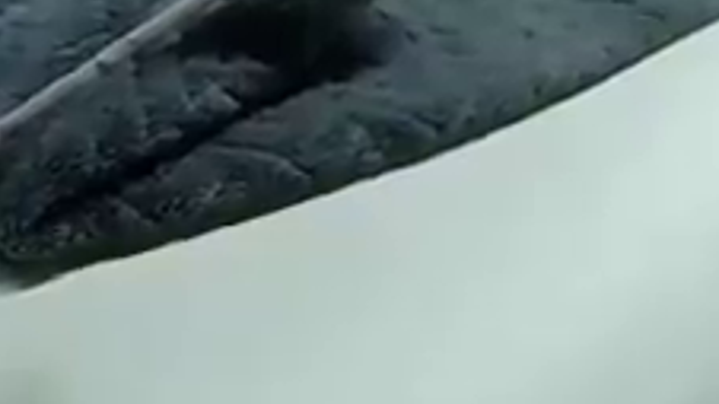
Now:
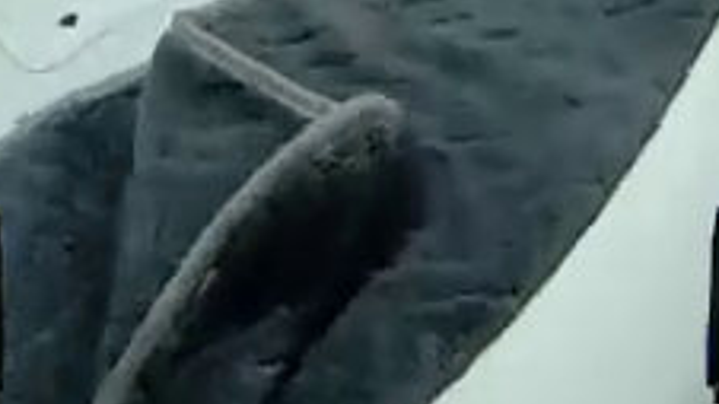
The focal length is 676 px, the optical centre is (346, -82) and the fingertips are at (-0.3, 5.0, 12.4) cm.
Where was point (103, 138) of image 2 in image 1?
out of view
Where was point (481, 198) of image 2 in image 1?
[435, 65]
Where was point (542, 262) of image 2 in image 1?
[471, 118]
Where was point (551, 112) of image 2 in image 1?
[512, 37]
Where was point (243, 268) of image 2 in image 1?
[241, 12]
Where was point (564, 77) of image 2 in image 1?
[533, 22]
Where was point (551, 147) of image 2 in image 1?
[504, 55]
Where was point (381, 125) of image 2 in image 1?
out of view
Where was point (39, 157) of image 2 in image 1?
out of view
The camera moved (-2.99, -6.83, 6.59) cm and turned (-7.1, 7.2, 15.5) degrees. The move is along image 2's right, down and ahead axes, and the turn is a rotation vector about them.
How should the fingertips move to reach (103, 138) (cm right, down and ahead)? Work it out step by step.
Match in image 1: out of view, so can't triangulate
Depth by eye ≈ 22.5 cm
Right of the camera ≈ -8.9 cm
Down from the camera ≈ 8.0 cm
Offset = (right, down, depth) - fingertips = (-8.9, 8.0, 22.5) - (-0.3, 5.0, 12.4) = (-8.6, 3.0, 10.1) cm
Between the fingers? no
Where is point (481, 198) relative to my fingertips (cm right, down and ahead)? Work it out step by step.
Match in image 1: (435, 65)
Lens distortion: too large to triangulate
Depth by eye ≈ 19.1 cm
Right of the camera ≈ 4.1 cm
Down from the camera ≈ 8.6 cm
Offset = (right, down, depth) - fingertips = (4.1, 8.6, 19.1) - (-0.3, 5.0, 12.4) = (4.4, 3.6, 6.7) cm
Between the fingers? no
